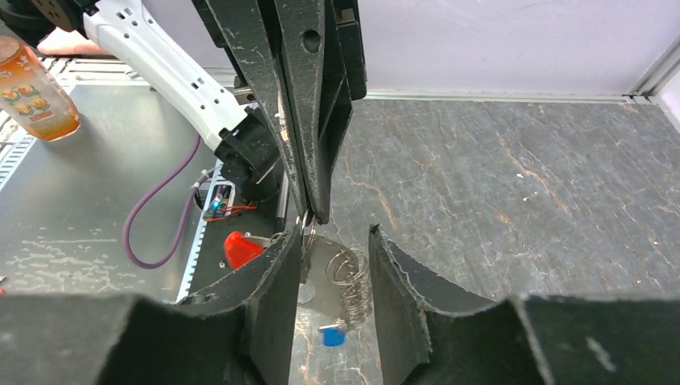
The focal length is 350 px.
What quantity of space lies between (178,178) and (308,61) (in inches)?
19.50

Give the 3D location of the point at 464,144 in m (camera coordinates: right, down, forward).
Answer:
(0.224, -0.087, 0.613)

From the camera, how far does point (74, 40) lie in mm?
752

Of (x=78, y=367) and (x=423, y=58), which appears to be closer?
(x=78, y=367)

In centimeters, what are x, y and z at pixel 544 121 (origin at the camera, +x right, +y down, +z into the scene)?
(38.8, -13.6, 64.7)

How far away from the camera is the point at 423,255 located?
494 mm

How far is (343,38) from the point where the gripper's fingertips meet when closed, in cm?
9.6

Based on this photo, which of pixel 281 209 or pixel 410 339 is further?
pixel 281 209

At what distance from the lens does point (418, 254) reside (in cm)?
49.6

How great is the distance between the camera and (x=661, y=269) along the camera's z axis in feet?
1.583

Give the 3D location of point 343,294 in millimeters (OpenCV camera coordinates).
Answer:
(3, 50, 172)

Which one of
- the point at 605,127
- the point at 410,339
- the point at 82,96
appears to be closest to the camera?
the point at 410,339

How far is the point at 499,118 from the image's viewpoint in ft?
2.136

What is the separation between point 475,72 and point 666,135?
1.175ft

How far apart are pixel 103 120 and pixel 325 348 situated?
0.579 metres

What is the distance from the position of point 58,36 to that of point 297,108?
3.025 feet

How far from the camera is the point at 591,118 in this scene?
0.651 m

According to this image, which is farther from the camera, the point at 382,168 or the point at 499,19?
the point at 499,19

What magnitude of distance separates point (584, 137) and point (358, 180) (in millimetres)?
425

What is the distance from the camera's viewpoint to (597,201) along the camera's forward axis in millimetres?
546

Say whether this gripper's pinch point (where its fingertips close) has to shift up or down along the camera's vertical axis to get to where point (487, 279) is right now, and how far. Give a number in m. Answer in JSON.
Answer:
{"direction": "down", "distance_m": 0.101}

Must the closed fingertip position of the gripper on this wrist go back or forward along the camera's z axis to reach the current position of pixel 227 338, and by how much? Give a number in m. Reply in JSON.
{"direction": "back", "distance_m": 0.099}

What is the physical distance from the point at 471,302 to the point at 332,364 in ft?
1.288

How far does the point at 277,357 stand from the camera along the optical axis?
8.9 centimetres

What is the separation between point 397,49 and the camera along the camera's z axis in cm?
68.7

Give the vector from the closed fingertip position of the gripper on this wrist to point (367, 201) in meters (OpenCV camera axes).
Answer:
(0.048, -0.004, 0.397)

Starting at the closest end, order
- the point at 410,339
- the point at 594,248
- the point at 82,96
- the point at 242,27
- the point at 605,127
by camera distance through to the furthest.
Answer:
1. the point at 410,339
2. the point at 242,27
3. the point at 594,248
4. the point at 605,127
5. the point at 82,96
